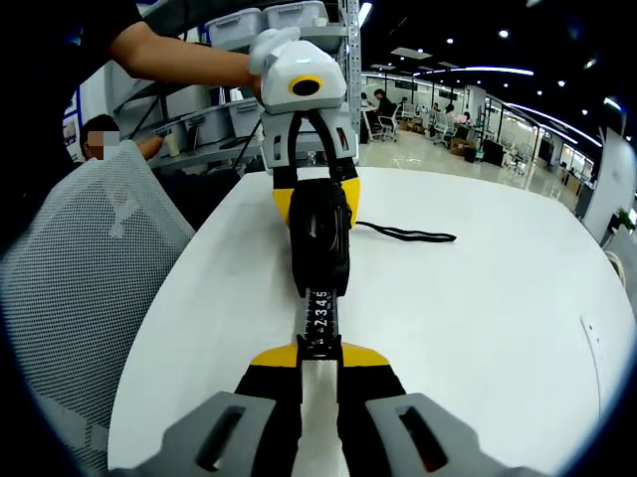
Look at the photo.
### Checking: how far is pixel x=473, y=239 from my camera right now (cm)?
~25 centimeters.

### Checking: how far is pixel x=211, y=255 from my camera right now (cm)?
~24 centimeters.

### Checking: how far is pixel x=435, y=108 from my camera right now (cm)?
~423 centimeters.

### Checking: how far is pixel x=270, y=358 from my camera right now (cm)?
~8 centimeters.

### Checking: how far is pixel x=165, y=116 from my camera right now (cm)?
~110 centimeters.

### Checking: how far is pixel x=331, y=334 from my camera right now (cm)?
~12 centimeters.

